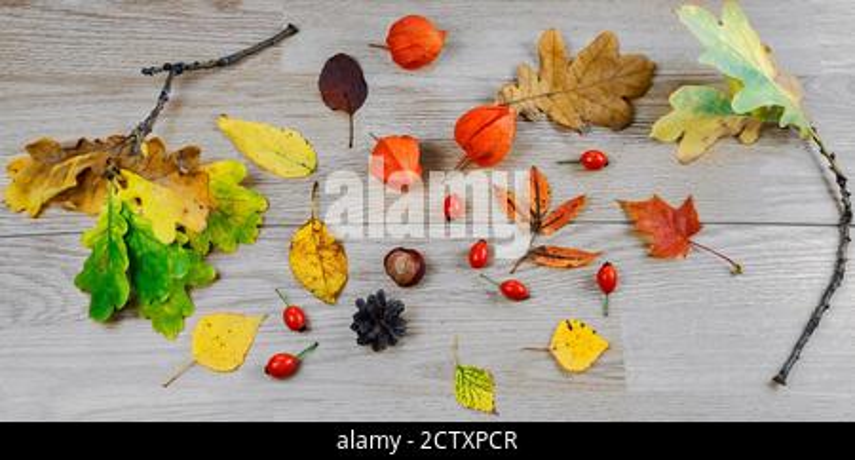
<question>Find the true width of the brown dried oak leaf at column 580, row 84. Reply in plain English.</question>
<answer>The brown dried oak leaf at column 580, row 84 is approximately 3 inches in width.</answer>
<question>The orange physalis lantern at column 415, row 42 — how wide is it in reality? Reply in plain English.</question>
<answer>To fit around the orange physalis lantern at column 415, row 42, the fingers should spread 2 inches.</answer>
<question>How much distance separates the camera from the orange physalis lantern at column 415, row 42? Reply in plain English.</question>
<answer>From the lens, the orange physalis lantern at column 415, row 42 is about 47 inches away.</answer>
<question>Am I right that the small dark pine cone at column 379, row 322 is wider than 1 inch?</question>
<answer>Yes</answer>
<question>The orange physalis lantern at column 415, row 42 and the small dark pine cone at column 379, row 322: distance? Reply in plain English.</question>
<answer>The direct distance between the orange physalis lantern at column 415, row 42 and the small dark pine cone at column 379, row 322 works out to 9 inches.</answer>
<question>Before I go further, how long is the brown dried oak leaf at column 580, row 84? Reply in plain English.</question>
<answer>The estimated length of the brown dried oak leaf at column 580, row 84 is 5 inches.</answer>
